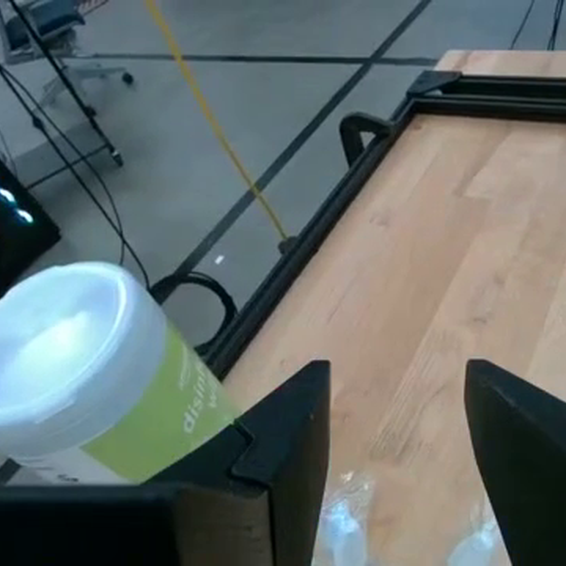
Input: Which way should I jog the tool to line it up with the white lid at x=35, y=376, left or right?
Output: left
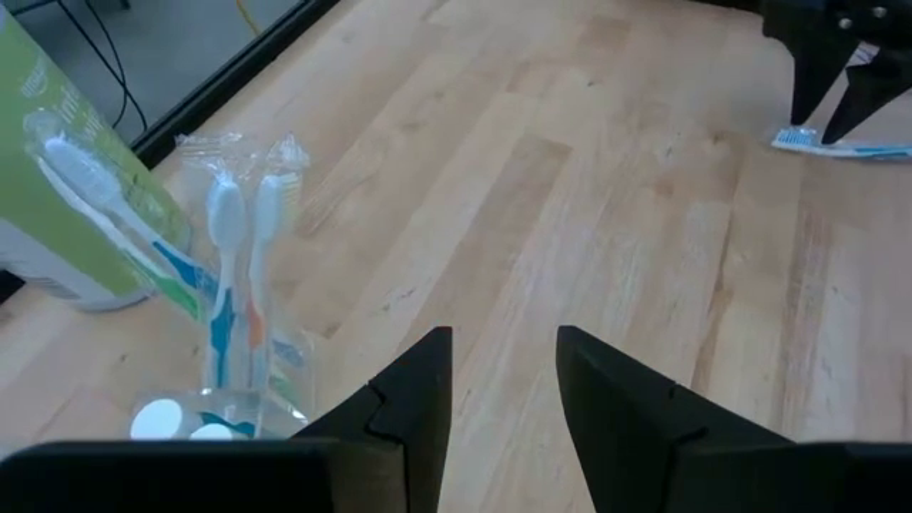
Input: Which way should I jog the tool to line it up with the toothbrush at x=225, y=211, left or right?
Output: left
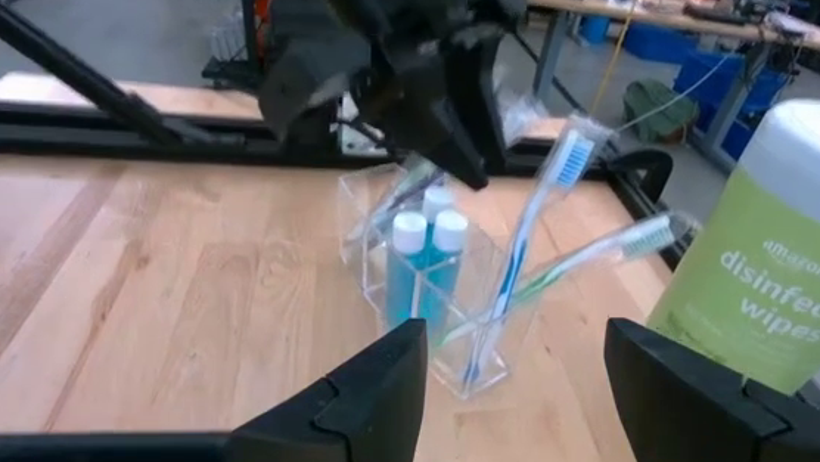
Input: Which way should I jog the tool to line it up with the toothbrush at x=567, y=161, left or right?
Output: right
